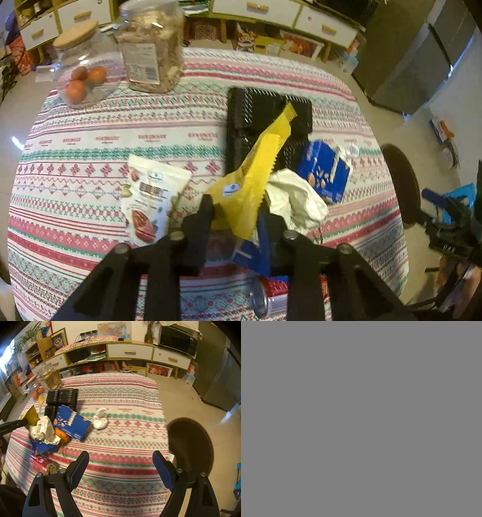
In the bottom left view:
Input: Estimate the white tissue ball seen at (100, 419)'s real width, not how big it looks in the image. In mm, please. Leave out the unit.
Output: 38
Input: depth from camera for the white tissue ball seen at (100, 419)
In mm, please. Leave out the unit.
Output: 234
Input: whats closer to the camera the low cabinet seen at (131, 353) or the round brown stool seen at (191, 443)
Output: round brown stool
